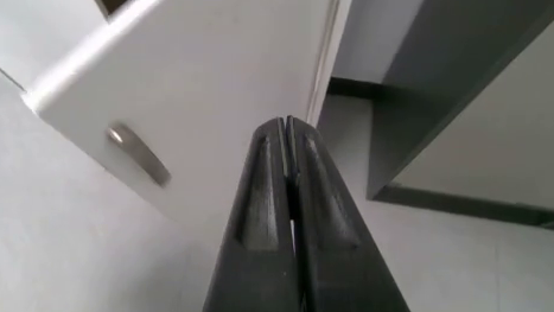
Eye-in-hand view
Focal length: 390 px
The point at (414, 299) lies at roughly 1.025 meters from the camera.
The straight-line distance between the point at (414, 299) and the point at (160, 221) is 0.706 meters.
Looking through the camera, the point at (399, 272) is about 1.047 meters away.
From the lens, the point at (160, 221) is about 1.058 meters away.
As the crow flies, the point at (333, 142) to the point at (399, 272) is 0.404 meters.
